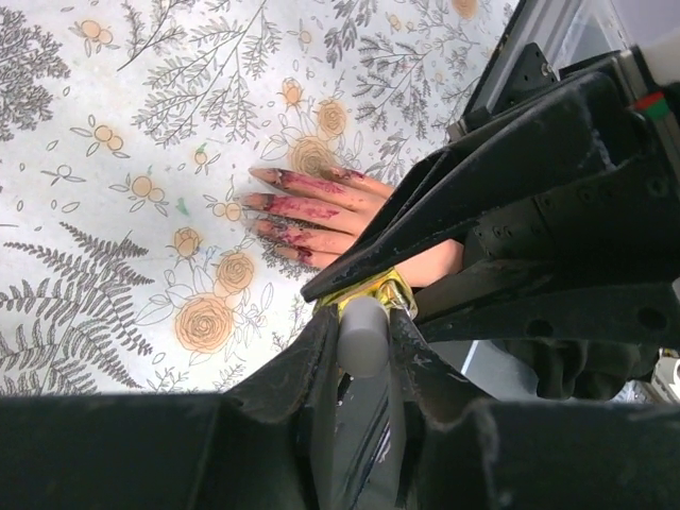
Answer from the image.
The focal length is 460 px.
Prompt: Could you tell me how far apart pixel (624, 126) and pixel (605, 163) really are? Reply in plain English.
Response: 0.4 inches or so.

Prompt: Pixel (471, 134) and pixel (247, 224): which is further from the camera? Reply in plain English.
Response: It would be pixel (247, 224).

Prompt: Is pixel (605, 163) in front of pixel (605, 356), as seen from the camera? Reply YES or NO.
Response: YES

